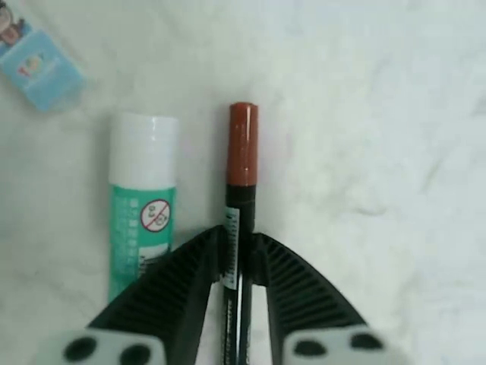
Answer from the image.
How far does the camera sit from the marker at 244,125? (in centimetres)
11.6cm
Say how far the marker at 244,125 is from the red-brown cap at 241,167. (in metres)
0.015m
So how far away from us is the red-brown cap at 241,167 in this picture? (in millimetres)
119mm
